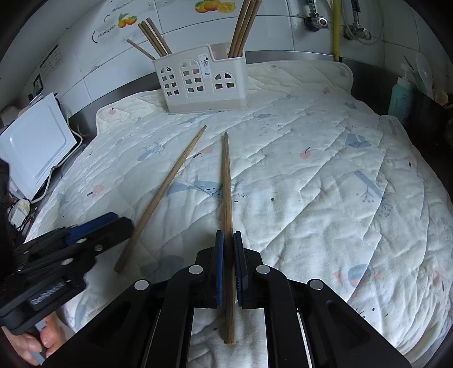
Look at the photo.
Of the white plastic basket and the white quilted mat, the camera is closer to the white quilted mat.
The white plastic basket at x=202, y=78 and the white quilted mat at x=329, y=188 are 29.3 cm apart.
